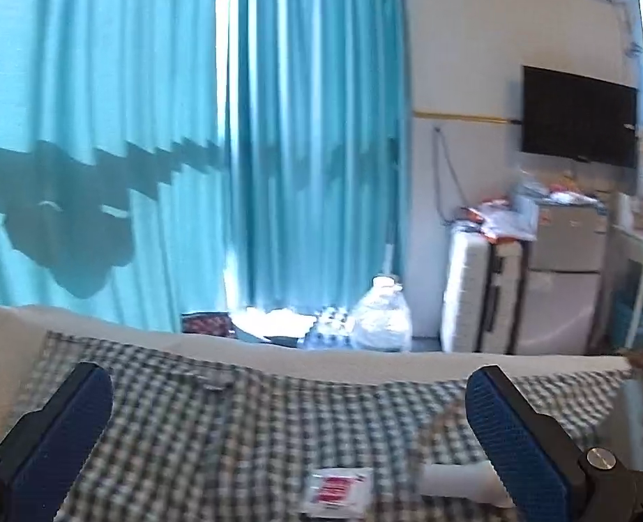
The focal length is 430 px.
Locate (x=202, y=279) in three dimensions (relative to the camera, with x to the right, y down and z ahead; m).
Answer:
(-0.569, 0.093, 2.017)

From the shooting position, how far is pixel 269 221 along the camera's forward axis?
227.3 cm

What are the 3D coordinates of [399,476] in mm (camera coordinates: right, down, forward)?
(77, 206, 372)

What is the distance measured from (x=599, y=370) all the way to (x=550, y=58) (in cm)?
186.2

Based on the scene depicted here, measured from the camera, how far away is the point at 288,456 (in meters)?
0.418

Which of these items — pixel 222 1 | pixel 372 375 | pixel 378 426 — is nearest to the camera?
pixel 378 426

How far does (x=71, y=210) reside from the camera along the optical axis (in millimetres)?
950

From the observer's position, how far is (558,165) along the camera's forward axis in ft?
6.229

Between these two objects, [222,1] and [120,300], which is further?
[222,1]

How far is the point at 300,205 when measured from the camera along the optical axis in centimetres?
222.8

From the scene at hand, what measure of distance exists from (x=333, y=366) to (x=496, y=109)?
5.883 ft

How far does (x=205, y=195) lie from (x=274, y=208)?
0.424 meters

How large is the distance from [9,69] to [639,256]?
7.893 feet

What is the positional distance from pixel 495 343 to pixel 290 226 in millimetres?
1192

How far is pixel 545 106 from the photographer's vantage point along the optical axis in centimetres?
178.2

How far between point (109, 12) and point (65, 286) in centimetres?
78.7

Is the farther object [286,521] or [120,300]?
[120,300]

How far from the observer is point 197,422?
451 mm

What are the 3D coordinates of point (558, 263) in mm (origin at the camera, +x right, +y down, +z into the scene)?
(1030, 17, 1670)

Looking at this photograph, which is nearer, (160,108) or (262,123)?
(160,108)

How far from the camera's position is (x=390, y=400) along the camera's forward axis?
1.630 ft

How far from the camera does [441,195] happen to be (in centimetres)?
204.8

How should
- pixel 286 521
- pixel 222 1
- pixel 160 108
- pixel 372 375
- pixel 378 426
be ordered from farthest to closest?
pixel 222 1 → pixel 160 108 → pixel 372 375 → pixel 378 426 → pixel 286 521
